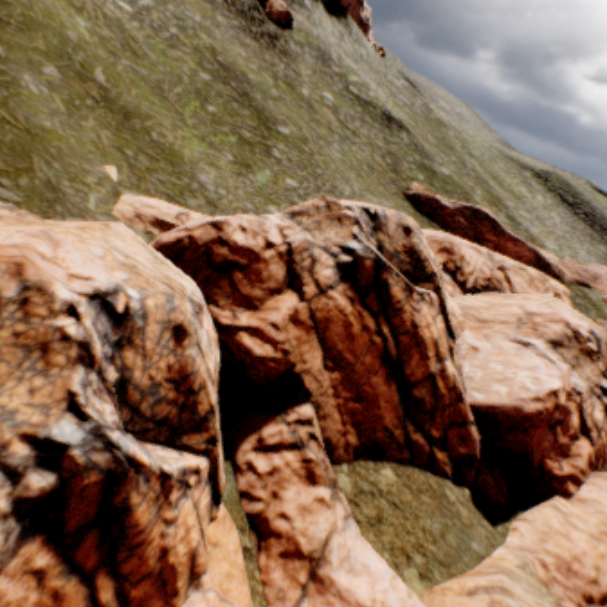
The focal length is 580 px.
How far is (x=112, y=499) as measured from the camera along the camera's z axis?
1214cm

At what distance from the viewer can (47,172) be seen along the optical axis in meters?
24.5

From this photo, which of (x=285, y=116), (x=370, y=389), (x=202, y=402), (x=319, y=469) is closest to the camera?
(x=202, y=402)

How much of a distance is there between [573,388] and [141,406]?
24694 mm

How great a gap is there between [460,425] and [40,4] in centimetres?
3176

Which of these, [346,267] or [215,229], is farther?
[346,267]

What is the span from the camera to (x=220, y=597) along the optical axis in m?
16.2

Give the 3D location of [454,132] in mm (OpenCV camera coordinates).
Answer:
(19798, -22619, 75714)

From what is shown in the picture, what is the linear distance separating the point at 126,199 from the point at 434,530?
19772 millimetres

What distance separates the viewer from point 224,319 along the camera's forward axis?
70.4ft

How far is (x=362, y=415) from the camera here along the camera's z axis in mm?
23844

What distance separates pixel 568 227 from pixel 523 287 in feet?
105

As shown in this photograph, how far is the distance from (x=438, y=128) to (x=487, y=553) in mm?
57860

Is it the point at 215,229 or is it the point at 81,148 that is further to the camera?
the point at 81,148

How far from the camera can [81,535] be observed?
38.9ft

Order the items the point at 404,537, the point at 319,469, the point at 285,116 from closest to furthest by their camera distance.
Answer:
the point at 319,469
the point at 404,537
the point at 285,116

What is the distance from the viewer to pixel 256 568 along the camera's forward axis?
58.8ft

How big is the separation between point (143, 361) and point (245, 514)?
7306 millimetres

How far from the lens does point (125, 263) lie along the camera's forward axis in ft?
51.9

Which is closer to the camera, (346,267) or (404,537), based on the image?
(404,537)

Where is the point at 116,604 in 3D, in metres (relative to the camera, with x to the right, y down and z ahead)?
(-4.18, 6.66, 12.88)

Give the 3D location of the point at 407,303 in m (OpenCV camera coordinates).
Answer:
(4.59, -0.05, 25.64)

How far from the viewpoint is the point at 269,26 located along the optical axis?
56.8m
